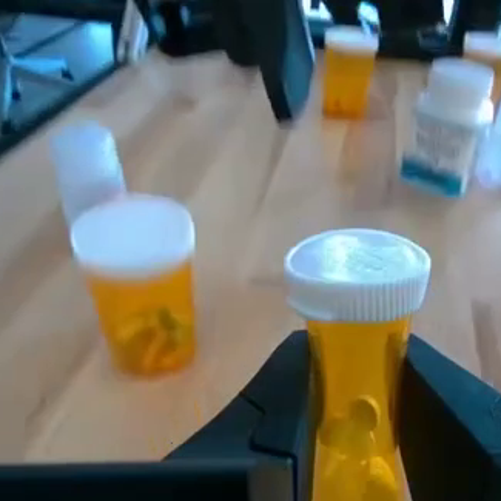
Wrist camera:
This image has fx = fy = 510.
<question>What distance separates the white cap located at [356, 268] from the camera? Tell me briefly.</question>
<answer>The white cap located at [356, 268] is at a depth of 8.1cm.</answer>
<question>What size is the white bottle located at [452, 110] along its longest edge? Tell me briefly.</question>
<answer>The longest visible dimension of the white bottle located at [452, 110] is 8.6cm.</answer>
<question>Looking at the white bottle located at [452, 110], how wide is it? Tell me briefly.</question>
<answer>The white bottle located at [452, 110] is approximately 4.4cm in width.</answer>
